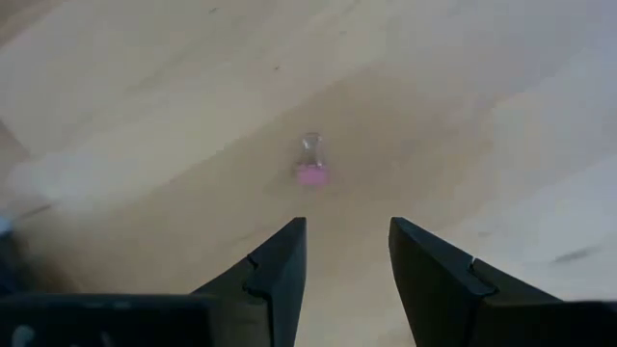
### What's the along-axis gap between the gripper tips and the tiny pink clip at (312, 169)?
6.6 centimeters

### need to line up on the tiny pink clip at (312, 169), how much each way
1.0 centimeters to the left, then 0.1 centimeters up

